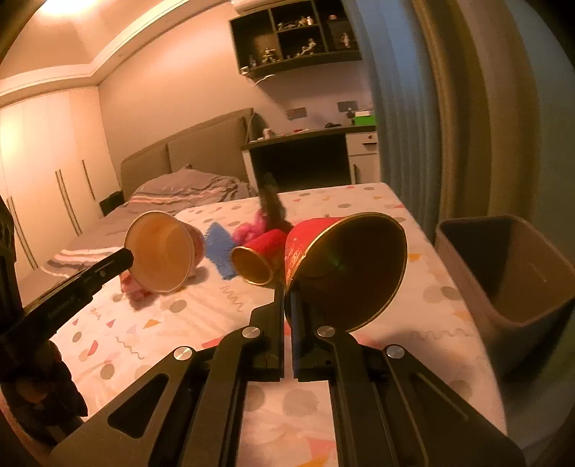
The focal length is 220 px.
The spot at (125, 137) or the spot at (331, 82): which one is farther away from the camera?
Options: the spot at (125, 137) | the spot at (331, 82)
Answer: the spot at (125, 137)
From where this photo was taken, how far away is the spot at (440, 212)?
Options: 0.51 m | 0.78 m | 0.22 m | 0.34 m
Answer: 0.51 m
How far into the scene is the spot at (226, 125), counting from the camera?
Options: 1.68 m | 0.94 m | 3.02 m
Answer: 1.68 m
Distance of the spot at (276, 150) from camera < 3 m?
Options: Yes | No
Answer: Yes
